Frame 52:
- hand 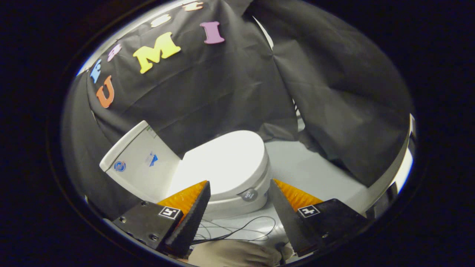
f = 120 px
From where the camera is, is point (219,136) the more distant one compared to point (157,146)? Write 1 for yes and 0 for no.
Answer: 1
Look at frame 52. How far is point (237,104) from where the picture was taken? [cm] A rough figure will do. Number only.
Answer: 108
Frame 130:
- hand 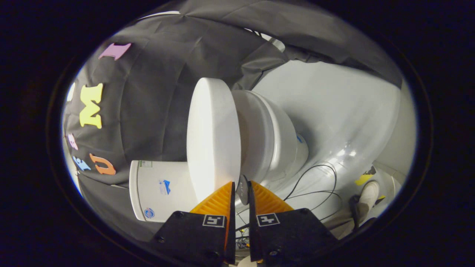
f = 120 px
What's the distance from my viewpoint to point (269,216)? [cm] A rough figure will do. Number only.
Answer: 7
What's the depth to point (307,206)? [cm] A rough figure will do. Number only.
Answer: 39
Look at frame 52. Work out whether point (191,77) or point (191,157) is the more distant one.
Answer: point (191,77)
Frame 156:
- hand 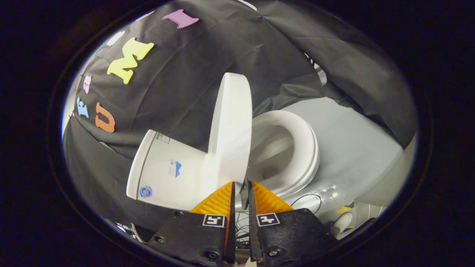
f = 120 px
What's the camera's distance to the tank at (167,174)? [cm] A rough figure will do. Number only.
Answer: 38
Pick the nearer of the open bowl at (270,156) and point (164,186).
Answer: point (164,186)
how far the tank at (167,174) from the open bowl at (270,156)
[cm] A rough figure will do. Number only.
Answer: 48
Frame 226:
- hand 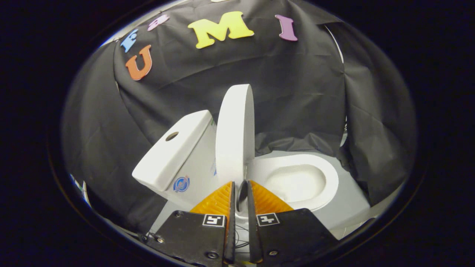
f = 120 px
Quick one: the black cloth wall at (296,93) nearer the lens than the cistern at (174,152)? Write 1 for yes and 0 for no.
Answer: 0
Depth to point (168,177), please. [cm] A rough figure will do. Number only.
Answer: 21
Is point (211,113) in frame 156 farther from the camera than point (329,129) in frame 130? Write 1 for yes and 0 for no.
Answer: 1
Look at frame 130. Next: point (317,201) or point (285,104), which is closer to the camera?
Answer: point (317,201)
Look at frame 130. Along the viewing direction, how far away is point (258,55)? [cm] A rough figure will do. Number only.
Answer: 70
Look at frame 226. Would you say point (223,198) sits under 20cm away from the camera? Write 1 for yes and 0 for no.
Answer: 1
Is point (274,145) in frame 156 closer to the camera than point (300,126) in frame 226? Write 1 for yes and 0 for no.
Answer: 1
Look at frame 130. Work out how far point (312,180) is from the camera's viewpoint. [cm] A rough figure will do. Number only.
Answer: 42
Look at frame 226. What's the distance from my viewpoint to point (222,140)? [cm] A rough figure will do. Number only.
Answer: 14
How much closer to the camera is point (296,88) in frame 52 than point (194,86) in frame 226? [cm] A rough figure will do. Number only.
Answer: 17
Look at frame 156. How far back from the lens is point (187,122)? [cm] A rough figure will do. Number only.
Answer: 103
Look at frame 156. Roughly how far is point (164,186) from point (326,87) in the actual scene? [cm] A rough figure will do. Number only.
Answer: 126
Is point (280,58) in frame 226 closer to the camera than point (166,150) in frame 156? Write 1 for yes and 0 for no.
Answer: 0
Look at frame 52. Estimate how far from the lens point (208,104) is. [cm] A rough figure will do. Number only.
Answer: 102
